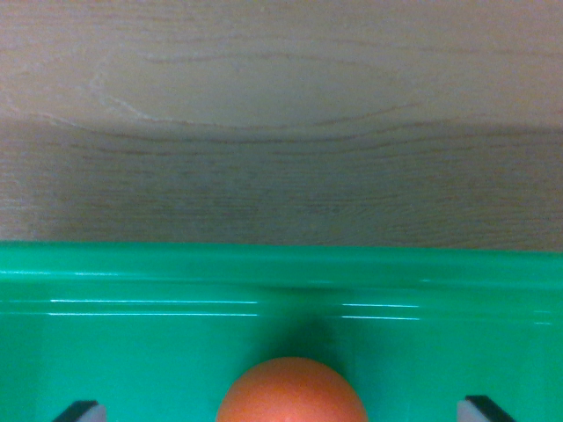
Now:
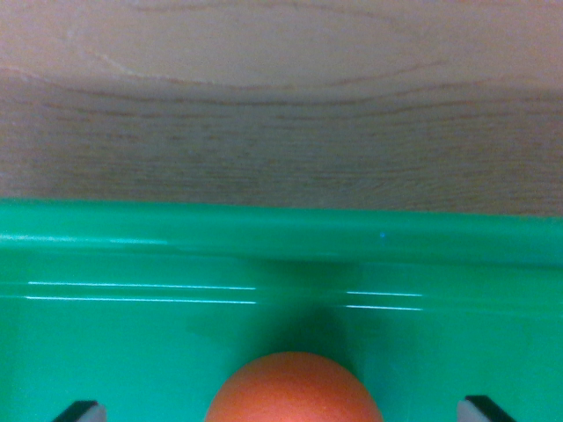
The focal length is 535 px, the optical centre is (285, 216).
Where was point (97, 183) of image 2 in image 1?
[118, 213]
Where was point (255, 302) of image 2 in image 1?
[256, 315]
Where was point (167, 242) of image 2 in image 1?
[189, 275]
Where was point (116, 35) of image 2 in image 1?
[133, 84]
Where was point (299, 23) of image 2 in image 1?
[291, 71]
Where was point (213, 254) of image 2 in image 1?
[224, 283]
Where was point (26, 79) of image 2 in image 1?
[55, 123]
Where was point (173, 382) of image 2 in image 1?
[187, 385]
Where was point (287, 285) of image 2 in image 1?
[284, 299]
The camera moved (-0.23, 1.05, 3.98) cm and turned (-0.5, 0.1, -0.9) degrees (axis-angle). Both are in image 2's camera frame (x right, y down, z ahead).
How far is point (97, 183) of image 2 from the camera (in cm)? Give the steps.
Same point in image 1: (118, 213)
Lens distortion: small
Corrected for the turn = (118, 213) rotated by (0.5, -0.1, 0.9) degrees = (117, 206)
Disparity in y = 206 - 183 = 23 px
Pixels from centre = 206 - 216 = -10 px
Depth = (focal length * move down - pixels from centre * move ahead) / disparity = (535 * 1.05 - (-10) * 3.98) / 23 = (561.75 - (-39.8)) / 23 = 601.55 / 23 = 26.2 cm
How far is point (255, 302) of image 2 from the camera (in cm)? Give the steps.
Same point in image 1: (256, 315)
Lens distortion: small
Corrected for the turn = (256, 315) rotated by (0.5, -0.1, 0.9) degrees = (254, 310)
Disparity in y = 310 - 302 = 8 px, too small to triangulate
Estimated depth: about 25.5 cm
